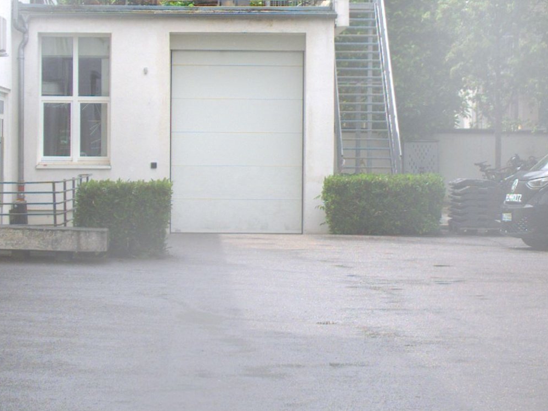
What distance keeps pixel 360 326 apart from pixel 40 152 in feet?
63.5

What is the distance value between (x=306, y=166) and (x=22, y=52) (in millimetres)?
5723

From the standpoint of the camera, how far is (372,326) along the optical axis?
1504cm

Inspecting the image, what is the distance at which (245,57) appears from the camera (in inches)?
1356

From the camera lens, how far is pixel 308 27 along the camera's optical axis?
34.3m

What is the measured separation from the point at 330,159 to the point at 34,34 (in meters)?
5.75

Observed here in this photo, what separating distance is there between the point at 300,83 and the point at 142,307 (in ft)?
60.7

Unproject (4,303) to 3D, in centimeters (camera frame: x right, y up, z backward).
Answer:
(-229, -83, -1595)

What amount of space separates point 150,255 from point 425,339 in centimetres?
892

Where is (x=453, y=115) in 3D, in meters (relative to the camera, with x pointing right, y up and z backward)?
(4.24, 2.12, -44.59)

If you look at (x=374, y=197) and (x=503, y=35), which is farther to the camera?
(x=503, y=35)

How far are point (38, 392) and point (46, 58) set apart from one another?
23342 millimetres

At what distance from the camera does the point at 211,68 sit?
34440 millimetres

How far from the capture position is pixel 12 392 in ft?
35.2

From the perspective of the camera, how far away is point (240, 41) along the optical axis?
3432 cm

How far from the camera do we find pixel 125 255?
888 inches

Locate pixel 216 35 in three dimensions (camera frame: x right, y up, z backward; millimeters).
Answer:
(-1057, 3084, -34313)

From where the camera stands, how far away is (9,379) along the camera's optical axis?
1102 centimetres

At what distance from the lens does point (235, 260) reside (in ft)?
72.3
